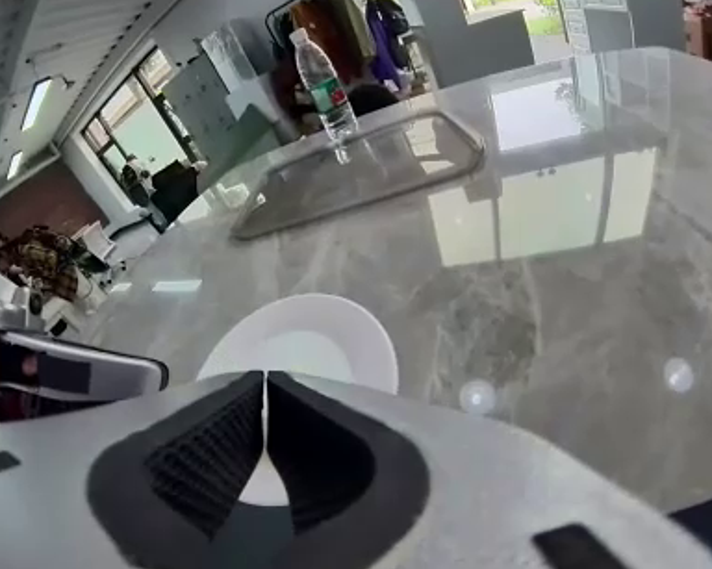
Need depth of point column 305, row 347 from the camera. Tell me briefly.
It's roughly 0.7 ft from the lens.
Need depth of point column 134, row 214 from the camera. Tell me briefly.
It's roughly 14.1 ft from the lens.
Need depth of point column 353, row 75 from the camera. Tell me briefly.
It's roughly 7.8 ft from the lens.
